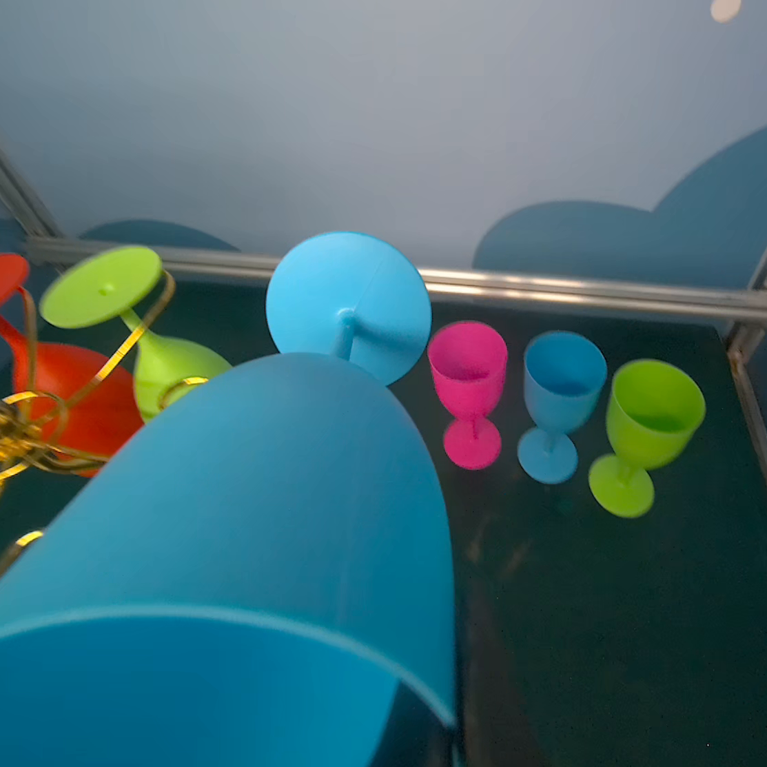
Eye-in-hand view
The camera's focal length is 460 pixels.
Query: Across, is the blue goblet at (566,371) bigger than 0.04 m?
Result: Yes
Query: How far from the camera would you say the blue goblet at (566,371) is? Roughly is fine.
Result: 0.53 m
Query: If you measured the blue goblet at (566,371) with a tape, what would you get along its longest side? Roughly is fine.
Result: 0.19 m
